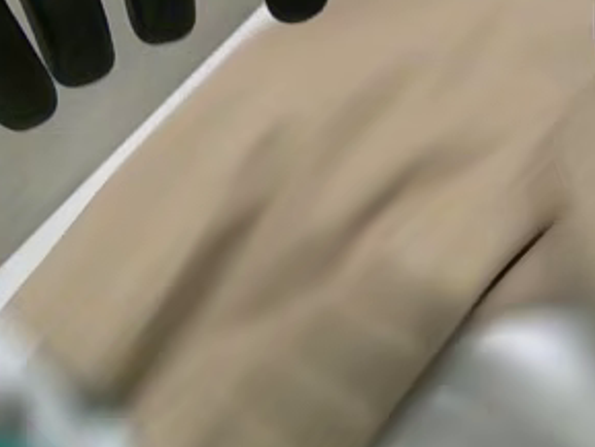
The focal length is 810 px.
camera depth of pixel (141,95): 677 mm
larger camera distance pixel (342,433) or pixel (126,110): pixel (126,110)
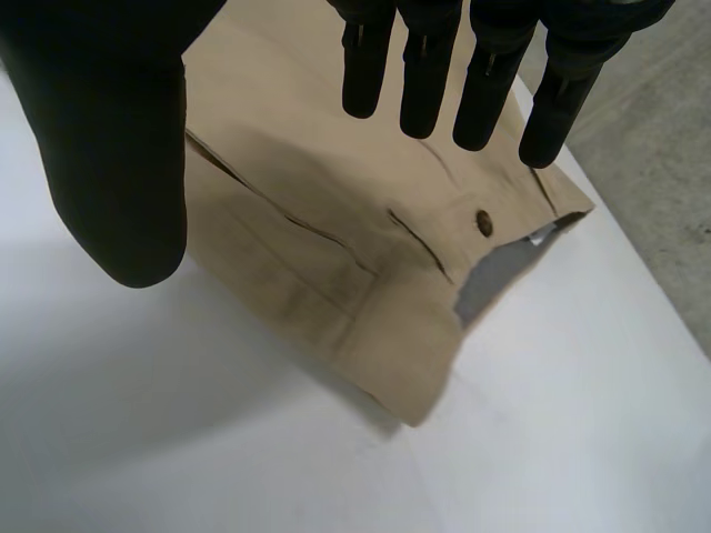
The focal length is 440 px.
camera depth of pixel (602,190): 612 mm
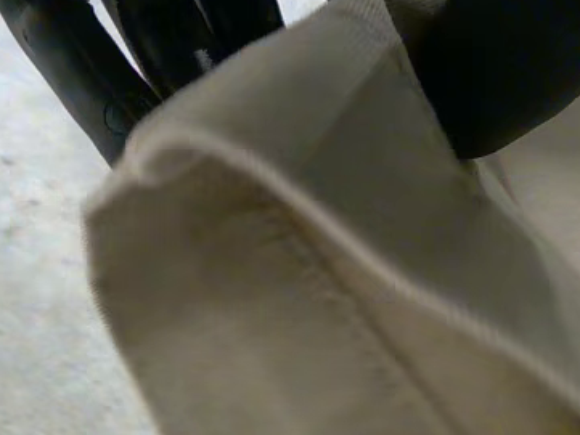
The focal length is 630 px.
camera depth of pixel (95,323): 709 mm
